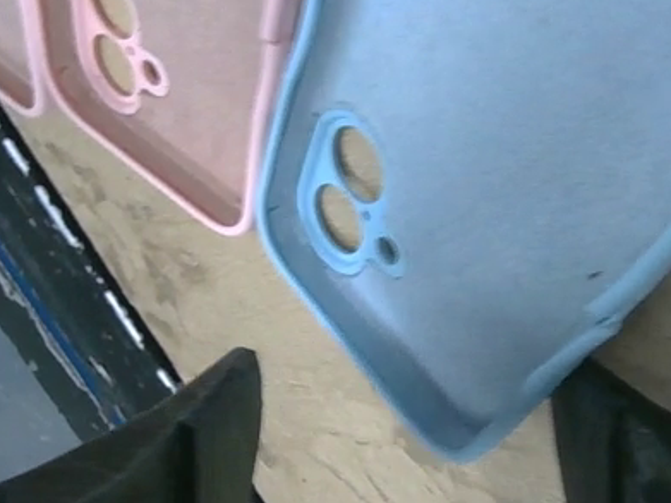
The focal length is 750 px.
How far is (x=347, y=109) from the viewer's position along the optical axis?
15.0cm

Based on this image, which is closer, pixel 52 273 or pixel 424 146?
pixel 424 146

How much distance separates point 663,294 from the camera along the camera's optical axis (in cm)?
12.3

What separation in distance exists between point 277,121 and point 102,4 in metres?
0.061

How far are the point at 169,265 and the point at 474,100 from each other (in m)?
0.135

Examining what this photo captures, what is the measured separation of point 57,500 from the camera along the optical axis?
7.7 centimetres

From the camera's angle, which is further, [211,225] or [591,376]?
[211,225]

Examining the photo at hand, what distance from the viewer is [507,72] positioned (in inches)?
4.74

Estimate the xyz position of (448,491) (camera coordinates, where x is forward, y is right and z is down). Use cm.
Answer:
(19.5, 3.1, 6.5)

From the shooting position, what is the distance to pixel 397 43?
0.133 metres

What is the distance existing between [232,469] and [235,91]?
0.085 meters

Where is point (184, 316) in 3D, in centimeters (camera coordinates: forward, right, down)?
(24.7, -4.8, 2.1)

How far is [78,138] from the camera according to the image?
0.234m

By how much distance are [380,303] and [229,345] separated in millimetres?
82

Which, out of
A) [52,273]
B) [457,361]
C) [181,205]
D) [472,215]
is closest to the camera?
[472,215]

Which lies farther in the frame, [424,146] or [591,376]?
[424,146]

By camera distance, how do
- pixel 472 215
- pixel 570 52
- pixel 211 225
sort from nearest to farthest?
pixel 570 52 → pixel 472 215 → pixel 211 225

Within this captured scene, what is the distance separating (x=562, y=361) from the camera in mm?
136

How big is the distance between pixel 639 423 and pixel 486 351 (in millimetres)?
57

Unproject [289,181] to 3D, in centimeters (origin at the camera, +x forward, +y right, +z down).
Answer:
(17.1, -1.0, -1.6)

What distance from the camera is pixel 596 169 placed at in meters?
0.117

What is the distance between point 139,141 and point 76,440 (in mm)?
213

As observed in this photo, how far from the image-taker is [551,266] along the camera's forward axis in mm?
131
